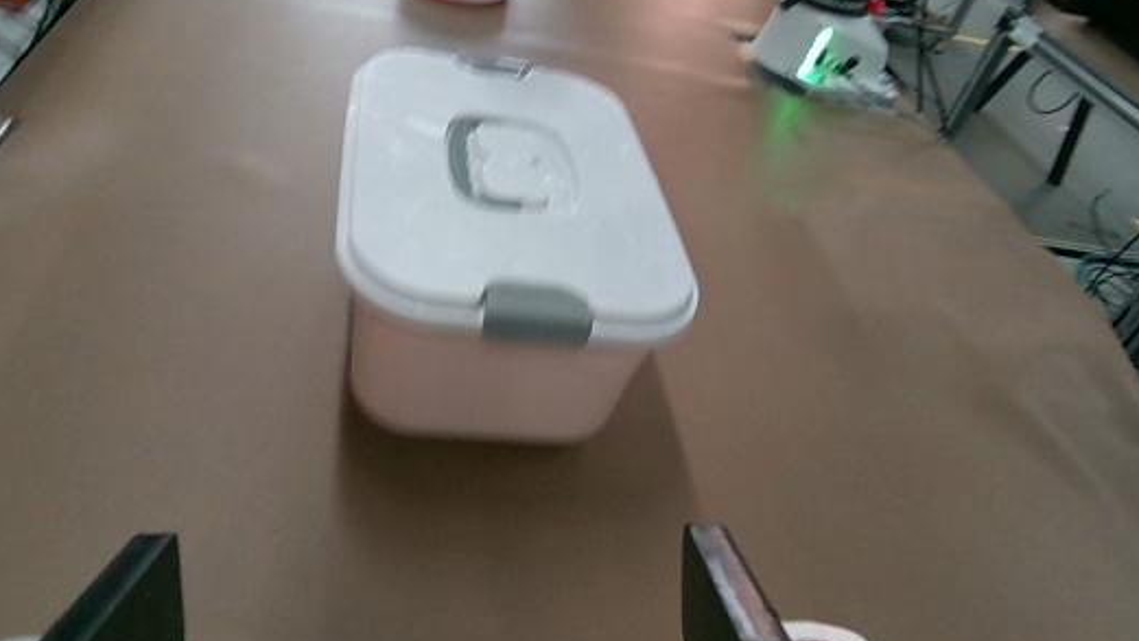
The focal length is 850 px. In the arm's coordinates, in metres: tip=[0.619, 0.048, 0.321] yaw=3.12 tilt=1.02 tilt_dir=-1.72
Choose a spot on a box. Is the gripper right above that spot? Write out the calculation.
Box: at (514, 263)
Where the gripper would land: below the image
Offset right in the image ≈ 0.063 m
Offset up in the image ≈ 0.304 m
Image right, in the arm's axes = (cos(yaw), sin(yaw)) = (cos(3.12), sin(3.12)) = (-1.000, 0.022)
Image up, in the arm's axes = (-sin(yaw), cos(yaw)) = (-0.022, -1.000)
Move = offset right * image right + offset up * image up = 0.063 * (-1.000, 0.022) + 0.304 * (-0.022, -1.000) = (-0.070, -0.303) m
New position = tip + move = (0.619, 0.048) + (-0.070, -0.303) = (0.549, -0.255) m
Length of the move = sqrt((-0.070)^2 + (-0.303)^2) = 0.311 m
Lined up (within 0.02 m)? 0.311 >= 0.02, so no
